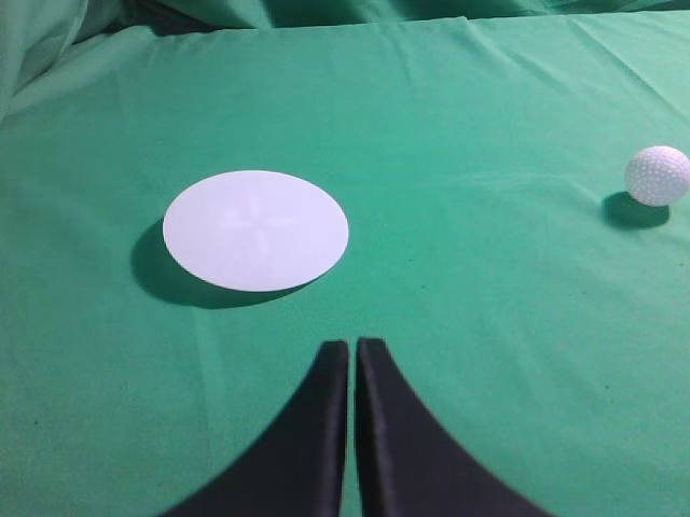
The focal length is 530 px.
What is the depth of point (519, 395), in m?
0.26
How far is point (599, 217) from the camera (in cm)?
35.9
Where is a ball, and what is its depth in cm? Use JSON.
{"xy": [658, 176], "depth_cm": 34.6}
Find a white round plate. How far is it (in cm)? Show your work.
Location: (256, 229)
Opposite edges: (163, 231), (348, 231)
Size in pixels = 348 - 163 = 185 px
Physical size ≈ 11.8 cm
Depth = focal length * physical size / size in pixels = 530 * 11.8 / 185 = 33.8 cm
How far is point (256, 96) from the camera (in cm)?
51.5
